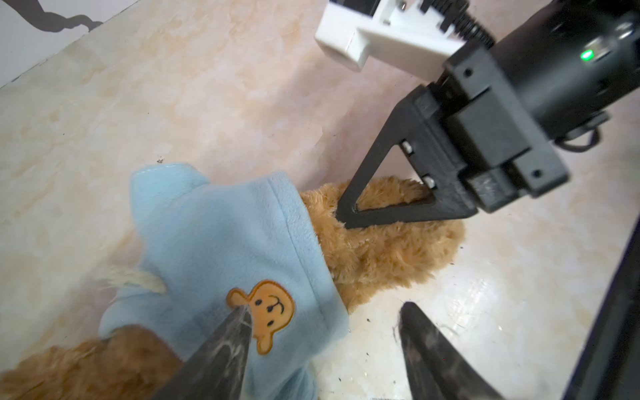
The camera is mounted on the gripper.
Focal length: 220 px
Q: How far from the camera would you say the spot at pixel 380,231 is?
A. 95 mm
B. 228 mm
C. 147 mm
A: C
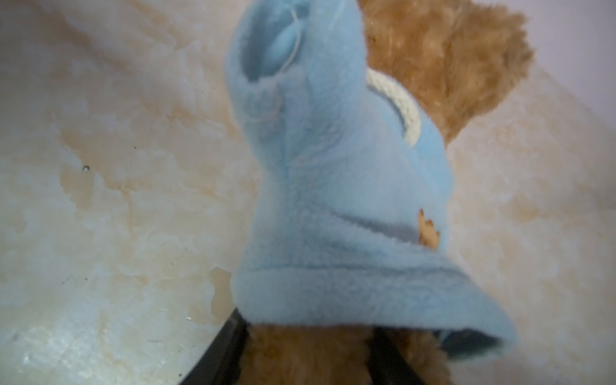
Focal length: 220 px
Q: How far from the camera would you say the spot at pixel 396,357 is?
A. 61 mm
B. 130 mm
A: A
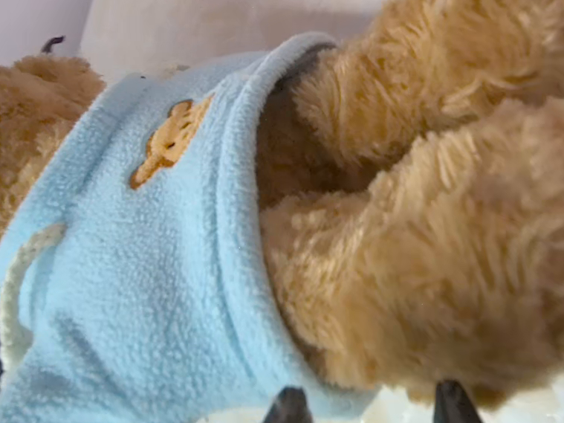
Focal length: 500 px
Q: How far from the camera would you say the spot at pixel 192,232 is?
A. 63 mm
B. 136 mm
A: B
